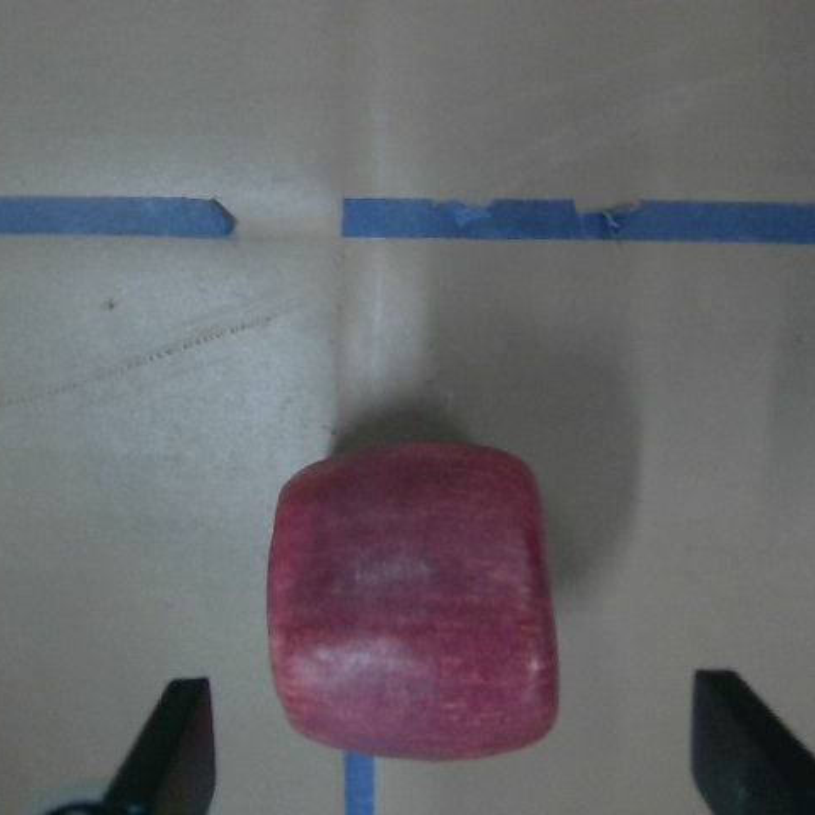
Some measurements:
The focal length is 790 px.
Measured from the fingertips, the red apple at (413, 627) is 1.4 centimeters away.
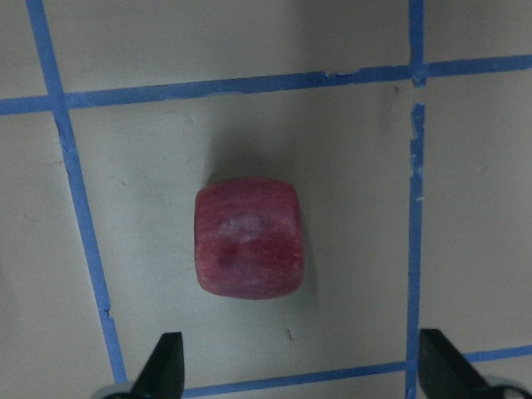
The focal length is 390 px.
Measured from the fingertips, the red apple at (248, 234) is 7.0 centimeters away.
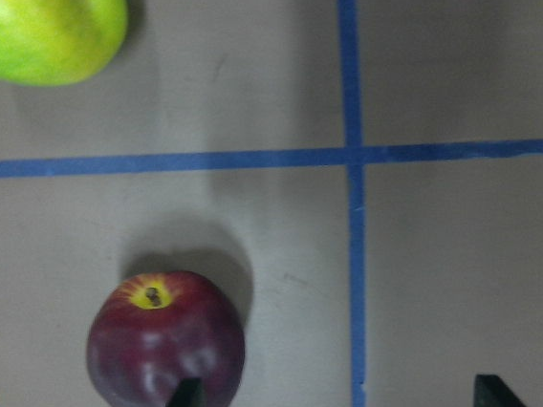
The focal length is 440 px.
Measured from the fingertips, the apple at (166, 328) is 9.2 centimeters away.
